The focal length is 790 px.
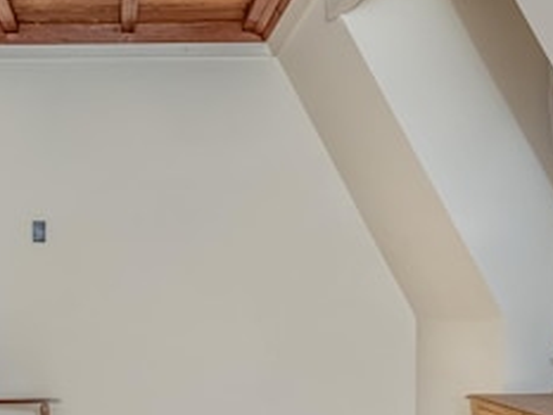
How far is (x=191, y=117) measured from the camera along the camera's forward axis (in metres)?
4.03

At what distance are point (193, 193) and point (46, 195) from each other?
0.74 meters

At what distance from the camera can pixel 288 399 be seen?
3951 mm

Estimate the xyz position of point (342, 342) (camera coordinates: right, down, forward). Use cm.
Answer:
(31, 68, 405)

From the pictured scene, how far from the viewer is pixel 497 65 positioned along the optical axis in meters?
3.52

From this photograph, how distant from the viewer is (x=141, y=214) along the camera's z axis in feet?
12.8

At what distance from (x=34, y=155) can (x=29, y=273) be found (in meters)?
0.59

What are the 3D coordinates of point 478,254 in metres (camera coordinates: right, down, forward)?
(0.77, 0.20, 3.41)

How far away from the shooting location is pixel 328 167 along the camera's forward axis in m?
4.14

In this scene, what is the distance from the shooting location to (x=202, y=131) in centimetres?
404

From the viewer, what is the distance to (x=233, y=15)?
13.1 ft

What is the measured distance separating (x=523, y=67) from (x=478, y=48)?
209 mm

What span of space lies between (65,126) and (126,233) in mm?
618

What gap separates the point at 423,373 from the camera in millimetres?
4025

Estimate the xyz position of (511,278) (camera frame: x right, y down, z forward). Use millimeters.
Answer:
(901, 299, 3429)

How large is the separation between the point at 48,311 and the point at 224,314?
88 centimetres

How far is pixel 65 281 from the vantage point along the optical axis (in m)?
3.78

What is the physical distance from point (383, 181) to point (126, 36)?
1.42 m
